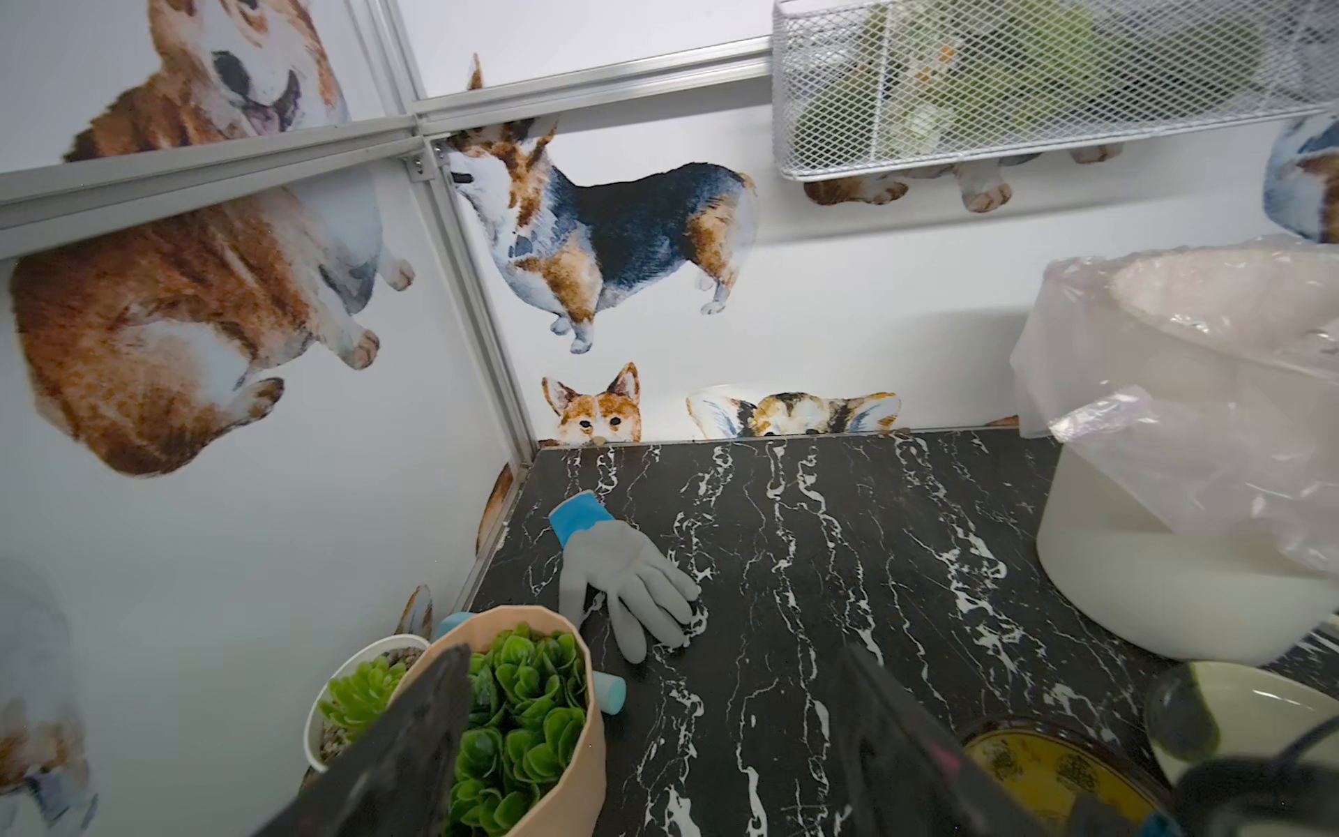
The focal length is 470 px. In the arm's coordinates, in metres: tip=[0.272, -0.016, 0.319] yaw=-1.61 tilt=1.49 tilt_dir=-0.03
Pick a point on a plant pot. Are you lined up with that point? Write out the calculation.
Plant pot: pixel (591, 755)
Going straight down, the gripper lands: below the image
Gap right in the image: about -0.064 m
Gap up in the image: about 0.081 m
Image right, in the arm's axes = (cos(yaw), sin(yaw)) = (cos(-1.61), sin(-1.61)) = (-0.039, -0.999)
Image up, in the arm's axes = (-sin(yaw), cos(yaw)) = (0.999, -0.039)
Move = gap right * image right + gap up * image up = -0.064 * (-0.039, -0.999) + 0.081 * (0.999, -0.039) = (0.083, 0.061) m
Target = tip + move = (0.272, -0.016) + (0.083, 0.061) = (0.355, 0.045) m
Distance to move = sqrt(0.083^2 + 0.061^2) = 0.103 m
Lined up (within 0.02 m)? 0.103 >= 0.02, so no
